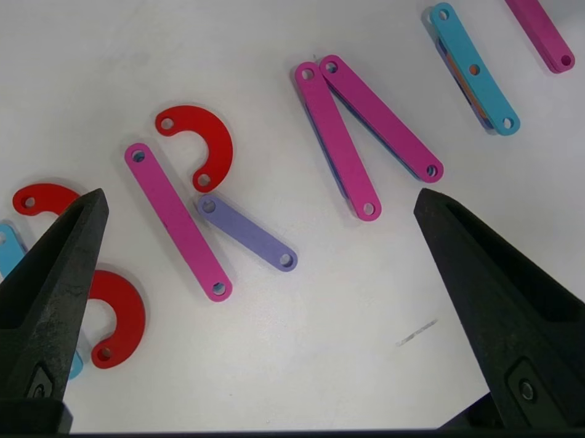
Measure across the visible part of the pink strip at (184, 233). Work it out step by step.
True size: about 13.1 cm
Edges: (131, 145), (224, 299)
Apparent size = sqrt((224 - 131)^2 + (299 - 145)^2) = 180 px
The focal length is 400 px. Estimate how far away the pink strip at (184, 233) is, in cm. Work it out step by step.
Distance from the camera = focal length * true size / apparent size = 400 * 13.1 / 180 = 29.1 cm
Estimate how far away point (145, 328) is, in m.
0.294
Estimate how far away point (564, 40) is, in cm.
33.4
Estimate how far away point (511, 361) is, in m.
0.084
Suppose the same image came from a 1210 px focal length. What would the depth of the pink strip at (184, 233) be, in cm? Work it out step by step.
Distance from the camera = focal length * true size / apparent size = 1210 * 13.1 / 180 = 88.1 cm
